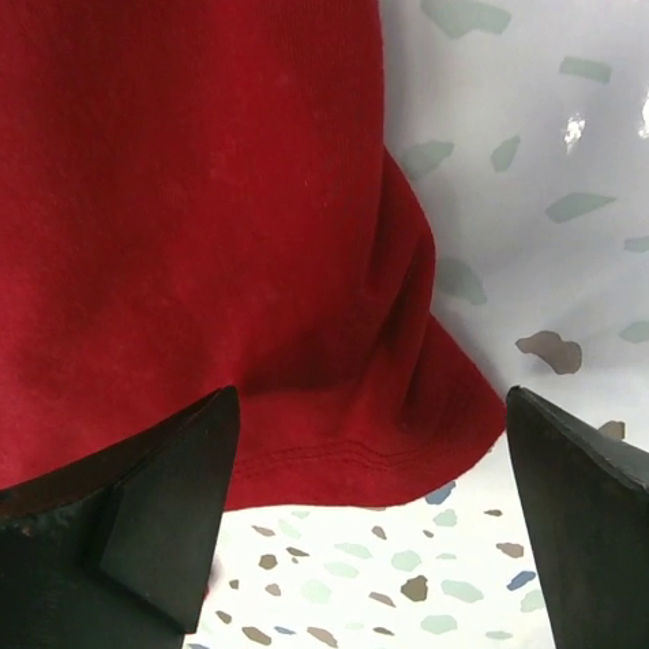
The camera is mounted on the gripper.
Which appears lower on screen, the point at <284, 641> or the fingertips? the point at <284, 641>
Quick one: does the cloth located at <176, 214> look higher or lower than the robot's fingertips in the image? higher
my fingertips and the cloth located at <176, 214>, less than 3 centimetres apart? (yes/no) no
